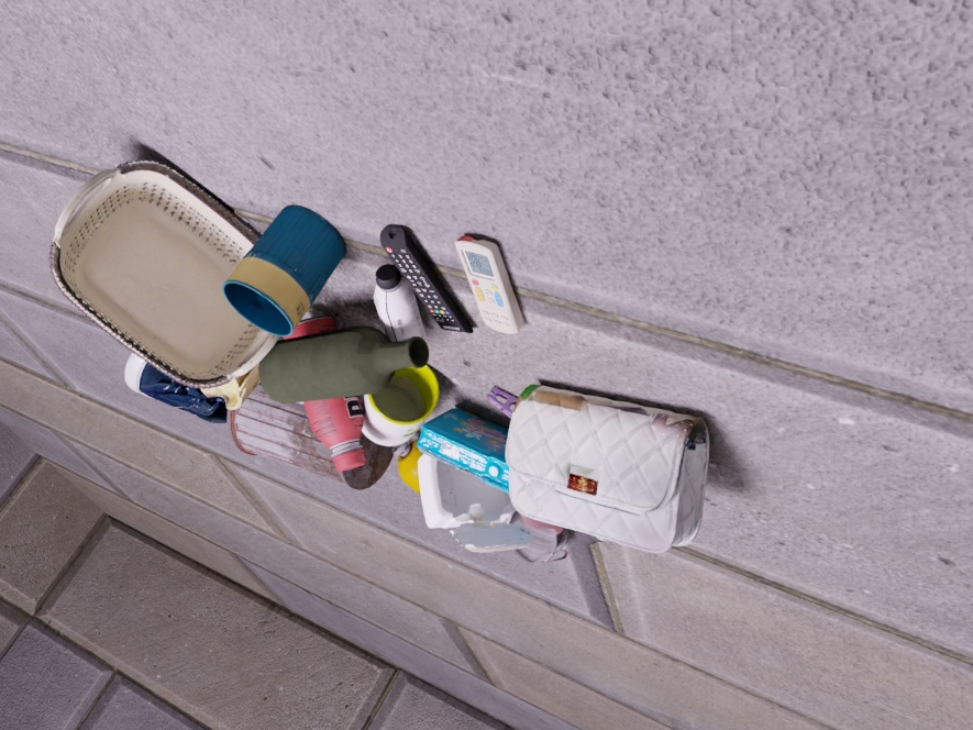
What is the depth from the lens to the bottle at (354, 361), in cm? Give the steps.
Opposite edges: (259, 374), (428, 352)
True size across the view ≈ 17.7 cm
Apparent size = √((428 - 259)² + (374 - 352)²) = 170 px
Focal length ≈ 1010 px
Distance from the camera = focal length · true size / apparent size = 1010 · 17.7 / 170 = 105.2 cm
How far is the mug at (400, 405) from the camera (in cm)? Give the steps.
Opposite edges: (401, 369), (401, 445)
True size across the view ≈ 8.9 cm
Apparent size = 445 - 369 = 76 px
Distance from the camera = focal length · true size / apparent size = 1010 · 8.9 / 76 = 118.3 cm
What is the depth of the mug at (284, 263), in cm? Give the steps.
Opposite edges: (325, 219), (248, 321)
True size across the view ≈ 13.0 cm
Apparent size = √((325 - 248)² + (321 - 219)²) = 128 px
Distance from the camera = focal length · true size / apparent size = 1010 · 13.0 / 128 = 102.6 cm
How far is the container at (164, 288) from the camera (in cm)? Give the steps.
Opposite edges: (74, 197), (273, 346)
True size across the view ≈ 27.4 cm
Apparent size = √((273 - 74)² + (346 - 197)²) = 249 px
Distance from the camera = focal length · true size / apparent size = 1010 · 27.4 / 249 = 111.1 cm
